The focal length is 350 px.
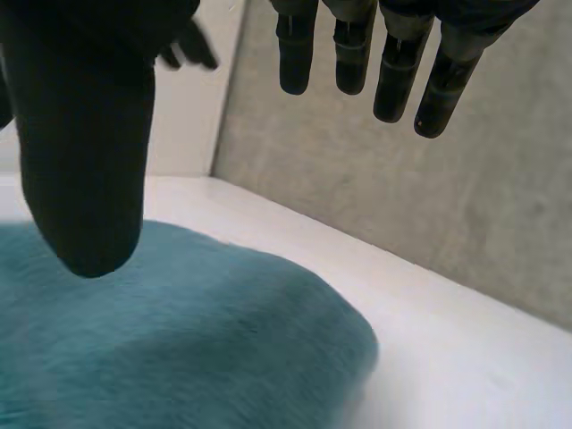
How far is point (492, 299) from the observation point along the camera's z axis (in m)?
0.541

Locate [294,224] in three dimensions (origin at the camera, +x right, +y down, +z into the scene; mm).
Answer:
(22, 25, 670)

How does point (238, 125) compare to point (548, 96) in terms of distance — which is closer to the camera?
point (548, 96)

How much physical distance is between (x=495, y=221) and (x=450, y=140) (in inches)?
5.68

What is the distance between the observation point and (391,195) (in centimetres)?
63.5

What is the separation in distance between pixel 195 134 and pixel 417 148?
0.484 m

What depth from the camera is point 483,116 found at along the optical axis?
54.0cm

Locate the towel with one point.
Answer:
(162, 349)

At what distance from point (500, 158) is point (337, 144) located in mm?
279

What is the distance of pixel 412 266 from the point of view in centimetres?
59.7

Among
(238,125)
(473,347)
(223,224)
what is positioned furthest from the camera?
(238,125)

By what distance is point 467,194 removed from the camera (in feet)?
1.838

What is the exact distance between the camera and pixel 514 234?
0.526 metres

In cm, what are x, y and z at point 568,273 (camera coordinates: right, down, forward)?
(40.3, 8.7, 49.1)

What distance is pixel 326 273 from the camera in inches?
19.74

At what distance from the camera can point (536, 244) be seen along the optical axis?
510 millimetres

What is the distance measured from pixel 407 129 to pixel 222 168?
458 mm

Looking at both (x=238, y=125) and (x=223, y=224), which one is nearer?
(x=223, y=224)
